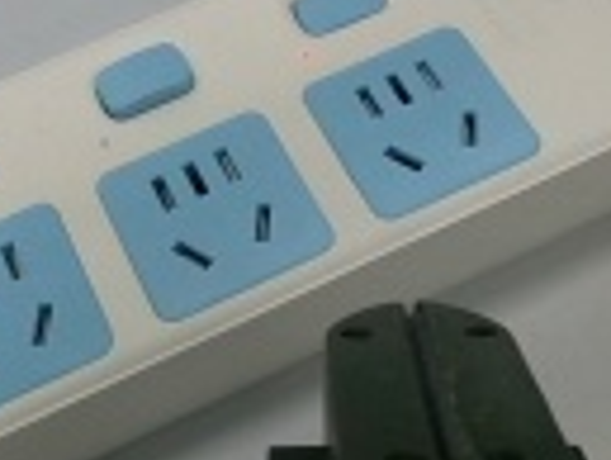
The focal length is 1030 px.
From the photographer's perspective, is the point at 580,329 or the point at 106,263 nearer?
the point at 106,263

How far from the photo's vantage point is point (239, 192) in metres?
0.189

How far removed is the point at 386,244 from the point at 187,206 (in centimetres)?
3.7

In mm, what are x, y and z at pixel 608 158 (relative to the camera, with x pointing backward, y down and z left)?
(-193, -13, -57)

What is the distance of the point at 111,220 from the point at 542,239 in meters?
0.084

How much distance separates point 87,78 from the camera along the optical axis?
0.206 m

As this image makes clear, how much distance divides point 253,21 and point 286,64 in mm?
13

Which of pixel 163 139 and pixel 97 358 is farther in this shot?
pixel 163 139

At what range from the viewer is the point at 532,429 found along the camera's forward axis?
87 mm

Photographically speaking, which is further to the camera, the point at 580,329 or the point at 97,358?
the point at 580,329

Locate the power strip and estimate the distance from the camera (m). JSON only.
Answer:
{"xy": [239, 234], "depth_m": 0.184}

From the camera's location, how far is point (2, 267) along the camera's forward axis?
0.185m

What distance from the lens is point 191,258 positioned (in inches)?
7.18

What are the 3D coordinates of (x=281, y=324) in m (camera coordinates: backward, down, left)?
(-0.182, 0.017, 0.004)

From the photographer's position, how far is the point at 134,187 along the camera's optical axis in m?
0.191

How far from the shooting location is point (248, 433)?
0.647 feet

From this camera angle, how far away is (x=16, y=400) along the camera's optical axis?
0.172m
